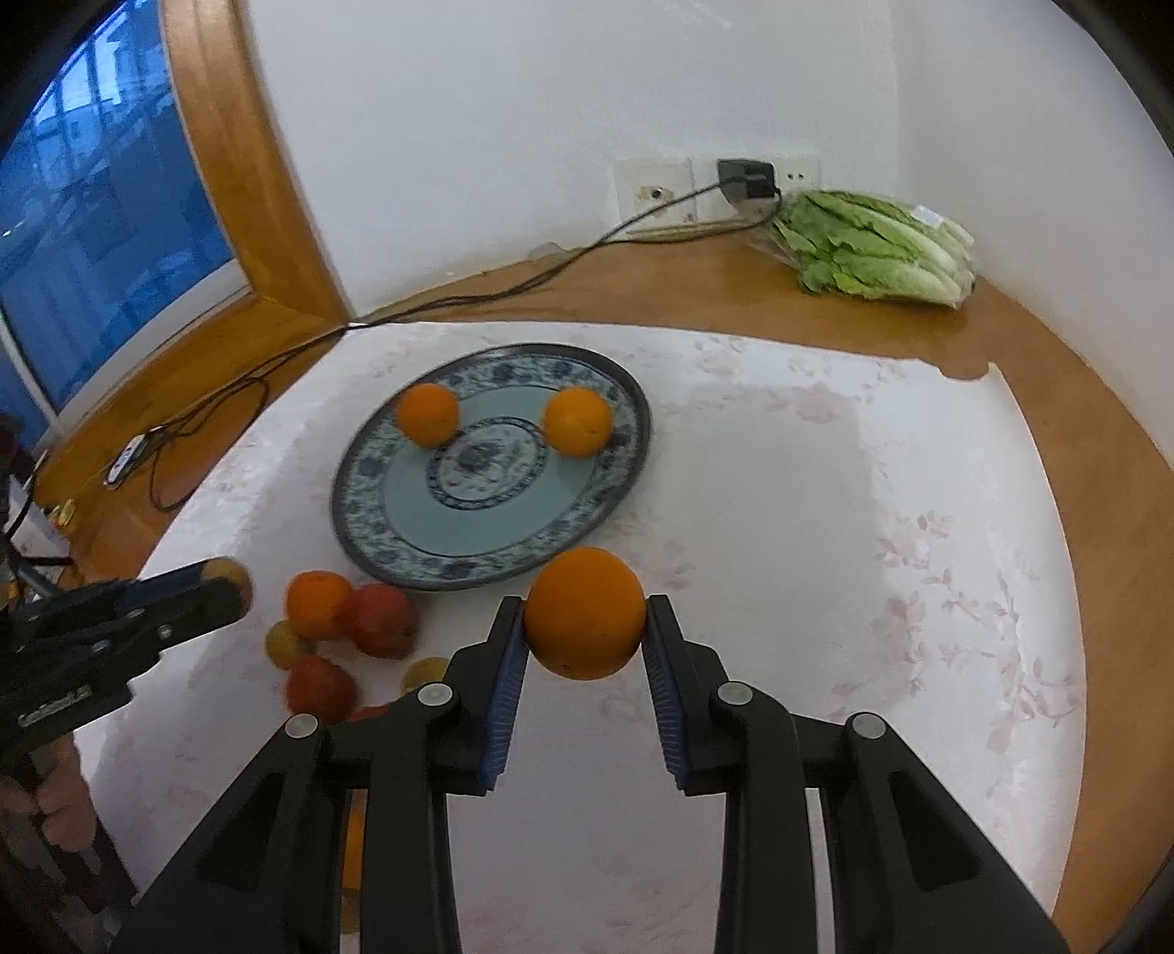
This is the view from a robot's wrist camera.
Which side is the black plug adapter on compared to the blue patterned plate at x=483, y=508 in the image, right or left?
Right.

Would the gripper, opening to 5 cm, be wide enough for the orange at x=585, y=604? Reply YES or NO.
YES.

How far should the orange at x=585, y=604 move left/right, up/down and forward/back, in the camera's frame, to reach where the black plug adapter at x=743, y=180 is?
Right: 15.8 cm; up: 34.3 cm; forward: 25.7 cm.

